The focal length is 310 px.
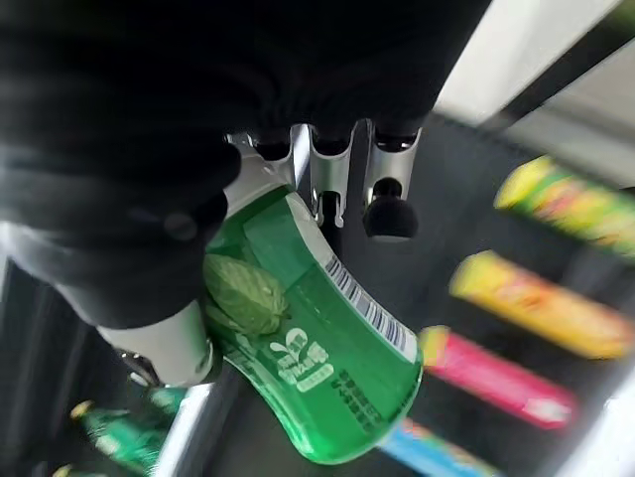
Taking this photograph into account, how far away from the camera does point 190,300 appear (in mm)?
76

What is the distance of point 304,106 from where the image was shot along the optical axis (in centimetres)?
7.3

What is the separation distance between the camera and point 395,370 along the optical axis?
0.100m

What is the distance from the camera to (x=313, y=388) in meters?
0.095

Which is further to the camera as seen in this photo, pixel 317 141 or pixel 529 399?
pixel 529 399

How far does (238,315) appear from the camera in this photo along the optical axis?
3.80 inches

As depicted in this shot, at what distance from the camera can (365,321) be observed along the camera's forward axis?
0.101m

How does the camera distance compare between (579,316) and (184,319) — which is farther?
(579,316)

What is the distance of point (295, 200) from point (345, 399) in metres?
0.067

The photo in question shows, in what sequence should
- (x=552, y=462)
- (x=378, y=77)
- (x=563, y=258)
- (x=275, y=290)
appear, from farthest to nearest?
(x=563, y=258), (x=552, y=462), (x=275, y=290), (x=378, y=77)

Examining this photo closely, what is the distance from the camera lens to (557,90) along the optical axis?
437 millimetres

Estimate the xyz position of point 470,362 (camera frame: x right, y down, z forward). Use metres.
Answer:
(0.253, 0.161, 0.472)

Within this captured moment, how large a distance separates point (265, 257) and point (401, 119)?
0.057 m

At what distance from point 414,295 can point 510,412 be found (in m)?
0.249

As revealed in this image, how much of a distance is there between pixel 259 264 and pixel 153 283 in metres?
0.039

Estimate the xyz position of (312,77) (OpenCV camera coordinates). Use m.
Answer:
(0.002, -0.035, 0.062)

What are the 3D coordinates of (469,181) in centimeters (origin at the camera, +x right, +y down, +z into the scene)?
(32.3, -14.0, 60.3)

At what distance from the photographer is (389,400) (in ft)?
0.319

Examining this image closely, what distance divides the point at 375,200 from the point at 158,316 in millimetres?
97

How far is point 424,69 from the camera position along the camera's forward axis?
0.212 ft

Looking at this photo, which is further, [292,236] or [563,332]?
[563,332]

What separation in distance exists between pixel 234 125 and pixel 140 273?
34 mm

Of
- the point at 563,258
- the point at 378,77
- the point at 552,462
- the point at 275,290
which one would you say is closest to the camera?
the point at 378,77
